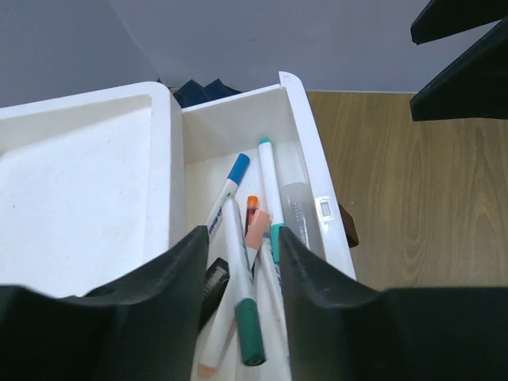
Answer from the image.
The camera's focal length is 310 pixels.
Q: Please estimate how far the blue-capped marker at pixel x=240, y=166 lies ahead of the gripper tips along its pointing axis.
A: 126 mm
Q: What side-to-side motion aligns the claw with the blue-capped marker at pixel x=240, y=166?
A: left: 8 mm
